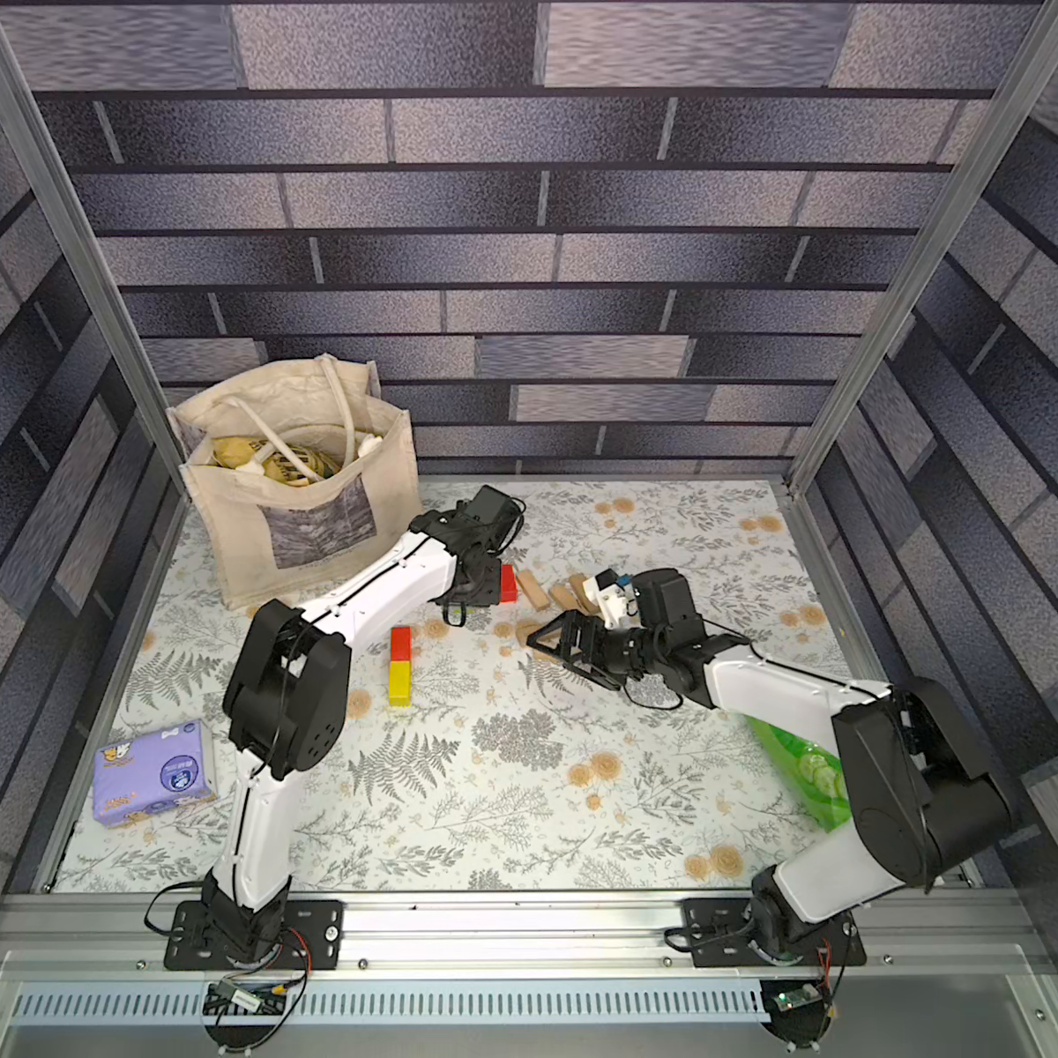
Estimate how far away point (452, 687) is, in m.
0.96
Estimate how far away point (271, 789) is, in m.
0.57
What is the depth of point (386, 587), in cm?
60.5
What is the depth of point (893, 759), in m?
0.47
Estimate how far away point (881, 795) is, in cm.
46.7
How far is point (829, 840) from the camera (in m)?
0.57
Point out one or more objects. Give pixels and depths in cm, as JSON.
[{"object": "beige canvas tote bag", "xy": [294, 465], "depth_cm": 91.0}, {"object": "yellow items inside bag", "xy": [227, 452], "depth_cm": 92.3}, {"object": "aluminium front rail", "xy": [472, 933], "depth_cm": 77.1}, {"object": "purple white small box", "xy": [171, 767], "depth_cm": 82.6}]
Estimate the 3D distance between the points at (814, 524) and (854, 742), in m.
0.88
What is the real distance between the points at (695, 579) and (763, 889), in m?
0.52
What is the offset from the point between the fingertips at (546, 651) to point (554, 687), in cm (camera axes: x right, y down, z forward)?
2.0, 6.4, 6.3
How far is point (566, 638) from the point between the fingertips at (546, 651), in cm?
10.2
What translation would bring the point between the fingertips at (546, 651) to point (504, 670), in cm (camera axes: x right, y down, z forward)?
-5.2, 4.4, 8.8
